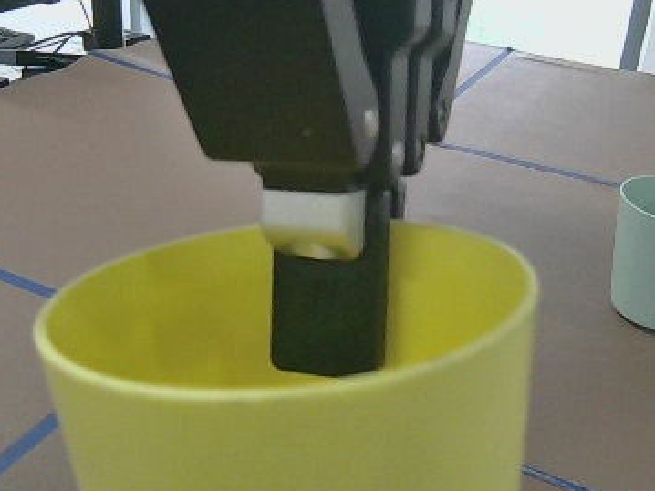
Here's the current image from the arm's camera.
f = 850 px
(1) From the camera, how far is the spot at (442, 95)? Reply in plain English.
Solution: From where the picture was taken, the spot at (442, 95) is about 7.5 in away.
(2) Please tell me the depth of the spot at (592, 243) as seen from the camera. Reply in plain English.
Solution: The distance between the lens and the spot at (592, 243) is 26.0 in.
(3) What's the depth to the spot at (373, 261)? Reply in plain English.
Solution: From the lens, the spot at (373, 261) is about 6.4 in away.
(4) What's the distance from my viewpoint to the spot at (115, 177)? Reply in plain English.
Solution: The spot at (115, 177) sits 27.8 in from the camera.
